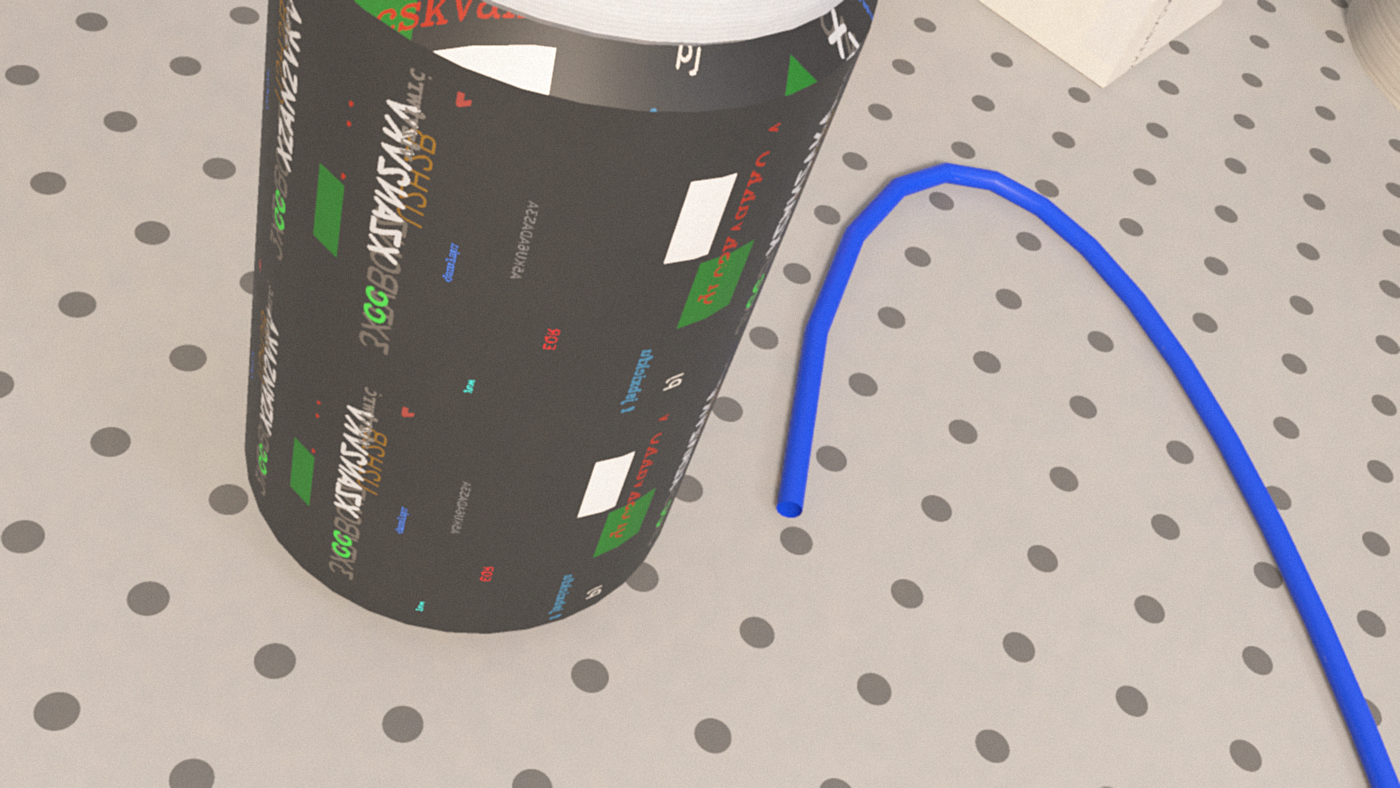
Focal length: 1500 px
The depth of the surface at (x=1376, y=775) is 27.1 cm.
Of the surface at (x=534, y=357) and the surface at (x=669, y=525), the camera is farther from the surface at (x=669, y=525).
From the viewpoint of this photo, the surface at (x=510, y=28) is 15.8 cm away.
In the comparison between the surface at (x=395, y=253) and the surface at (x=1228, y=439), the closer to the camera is the surface at (x=395, y=253).
